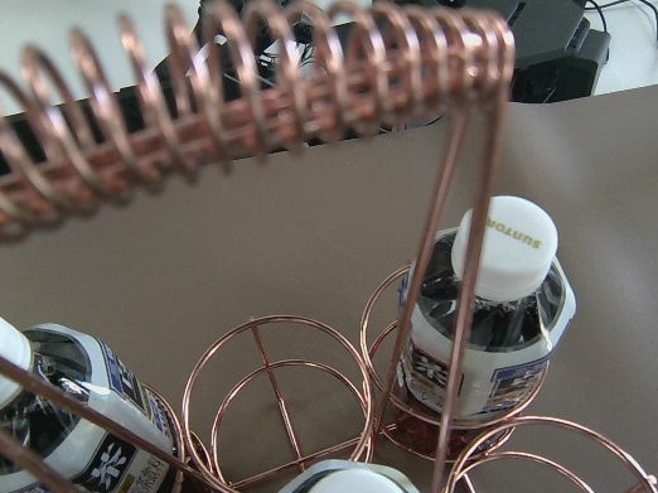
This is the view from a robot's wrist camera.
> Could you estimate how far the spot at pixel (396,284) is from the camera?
The estimated depth of the spot at pixel (396,284) from the camera is 0.426 m.
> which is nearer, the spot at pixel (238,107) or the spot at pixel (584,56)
Depth-wise, of the spot at pixel (238,107) and the spot at pixel (584,56), the nearer is the spot at pixel (238,107).
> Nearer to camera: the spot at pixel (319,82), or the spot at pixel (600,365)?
Of the two, the spot at pixel (319,82) and the spot at pixel (600,365), the one nearest the camera is the spot at pixel (319,82).
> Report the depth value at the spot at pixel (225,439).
By my estimate, the spot at pixel (225,439) is 0.370 m from the camera.
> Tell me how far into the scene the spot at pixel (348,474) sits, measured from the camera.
In this image, the depth of the spot at pixel (348,474) is roughly 0.145 m.
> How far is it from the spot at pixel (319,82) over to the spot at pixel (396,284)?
Taking depth into account, the spot at pixel (319,82) and the spot at pixel (396,284) are 0.354 m apart.
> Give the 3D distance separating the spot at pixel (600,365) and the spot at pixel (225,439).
A string stretched from the spot at pixel (600,365) to the spot at pixel (225,439) would measure 0.246 m.
